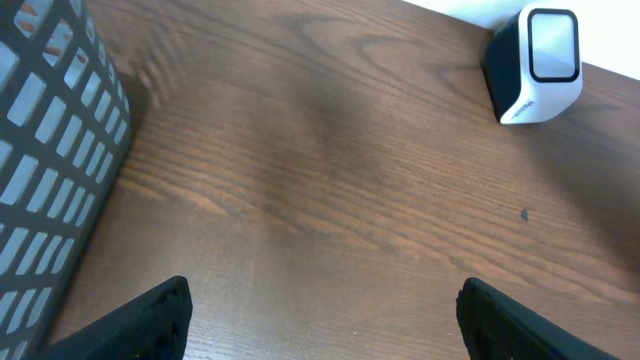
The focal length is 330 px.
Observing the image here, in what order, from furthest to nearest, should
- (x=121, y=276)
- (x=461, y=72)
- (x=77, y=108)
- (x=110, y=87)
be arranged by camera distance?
(x=461, y=72), (x=121, y=276), (x=110, y=87), (x=77, y=108)

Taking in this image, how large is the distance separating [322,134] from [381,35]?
17.3cm

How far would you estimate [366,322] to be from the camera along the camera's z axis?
321 mm

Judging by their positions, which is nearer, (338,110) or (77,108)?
(77,108)

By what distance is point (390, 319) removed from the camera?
0.33 metres

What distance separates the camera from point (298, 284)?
12.56 inches

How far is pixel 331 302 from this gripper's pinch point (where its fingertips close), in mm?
241

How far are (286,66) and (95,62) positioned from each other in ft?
0.71

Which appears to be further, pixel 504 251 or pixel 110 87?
pixel 504 251

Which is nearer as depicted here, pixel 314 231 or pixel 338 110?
pixel 314 231

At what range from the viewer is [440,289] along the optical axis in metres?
0.34

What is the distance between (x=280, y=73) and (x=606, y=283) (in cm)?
46.4

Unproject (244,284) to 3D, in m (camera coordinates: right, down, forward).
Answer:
(-0.074, 0.099, 0.310)

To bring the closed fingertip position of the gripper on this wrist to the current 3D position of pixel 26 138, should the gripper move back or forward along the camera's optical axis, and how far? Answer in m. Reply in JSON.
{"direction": "forward", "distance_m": 0.071}

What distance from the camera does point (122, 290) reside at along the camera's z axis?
0.29 m

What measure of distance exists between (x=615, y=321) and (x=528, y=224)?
0.14 m

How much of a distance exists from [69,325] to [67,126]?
182 millimetres

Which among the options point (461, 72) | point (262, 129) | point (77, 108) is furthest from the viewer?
point (461, 72)

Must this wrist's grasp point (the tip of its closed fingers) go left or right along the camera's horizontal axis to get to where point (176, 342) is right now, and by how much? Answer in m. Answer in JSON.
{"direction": "left", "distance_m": 0.040}

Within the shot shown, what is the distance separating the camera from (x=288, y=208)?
0.34 m

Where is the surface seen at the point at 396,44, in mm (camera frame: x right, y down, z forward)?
(99, -182, 434)

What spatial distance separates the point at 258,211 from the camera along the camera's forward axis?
333 millimetres

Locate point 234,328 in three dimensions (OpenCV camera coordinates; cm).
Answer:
(-8.1, 13.6, 29.7)

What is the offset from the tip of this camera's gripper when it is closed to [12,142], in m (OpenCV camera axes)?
(-0.151, -0.052, 0.063)

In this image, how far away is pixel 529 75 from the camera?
1.217 ft

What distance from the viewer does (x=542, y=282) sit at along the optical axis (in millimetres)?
370

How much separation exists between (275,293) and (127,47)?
1.027 feet
